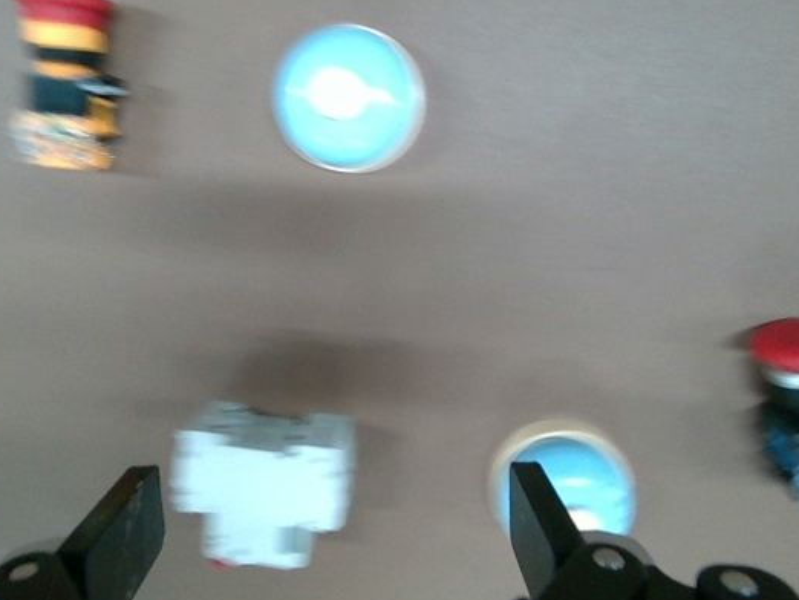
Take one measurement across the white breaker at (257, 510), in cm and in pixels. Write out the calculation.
Actual span ≈ 7.2 cm
Edge pixels: (251, 566), (269, 414)
Span in pixels = √((269 - 251)² + (566 - 414)²) = 153 px
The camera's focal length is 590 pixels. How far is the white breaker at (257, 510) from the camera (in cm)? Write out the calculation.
Distance from the camera = focal length × actual span / span in pixels = 590 × 7.2 / 153 = 27.8 cm
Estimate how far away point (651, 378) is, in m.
0.281
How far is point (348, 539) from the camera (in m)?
0.316
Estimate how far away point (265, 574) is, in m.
0.327
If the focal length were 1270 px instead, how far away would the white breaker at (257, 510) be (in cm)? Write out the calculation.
Distance from the camera = focal length × actual span / span in pixels = 1270 × 7.2 / 153 = 59.8 cm
